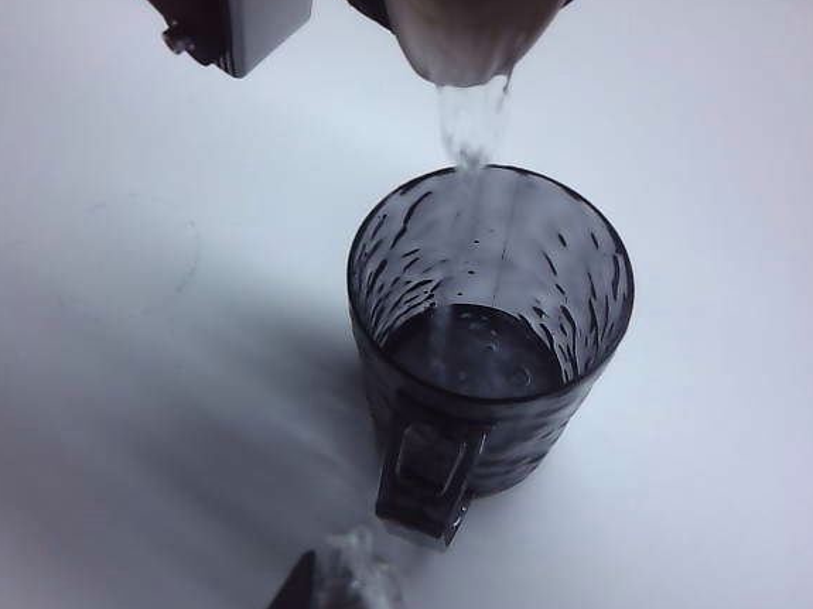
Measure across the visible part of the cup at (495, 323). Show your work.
Real size ≈ 10.6 cm
Endpoints: (475, 173), (516, 481)
Size in the image = √((516 - 475)² + (481 - 173)²) = 311 px
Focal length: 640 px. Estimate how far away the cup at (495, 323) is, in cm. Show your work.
Depth = focal length × real size / size in the image = 640 × 10.6 / 311 = 21.8 cm
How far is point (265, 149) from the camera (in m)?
0.33
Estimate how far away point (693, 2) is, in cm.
38.1
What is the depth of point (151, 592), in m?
0.23
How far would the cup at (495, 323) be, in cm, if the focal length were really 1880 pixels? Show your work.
Depth = focal length × real size / size in the image = 1880 × 10.6 / 311 = 64.1 cm
